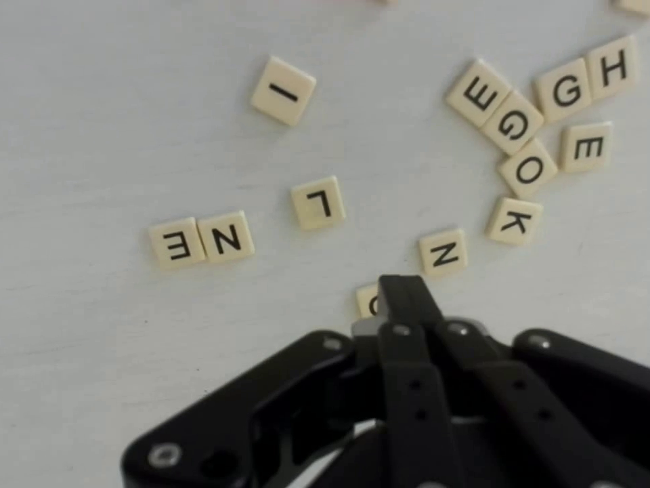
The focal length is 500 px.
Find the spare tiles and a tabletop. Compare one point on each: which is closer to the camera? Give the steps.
Spare tiles: pixel (529, 169), depth: about 20.0 cm
Tabletop: pixel (68, 379), depth: about 22.0 cm
Comparison: 20.0 < 22.0
Answer: spare tiles
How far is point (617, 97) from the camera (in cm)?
19.4
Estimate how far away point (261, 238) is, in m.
0.20
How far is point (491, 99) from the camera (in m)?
0.19
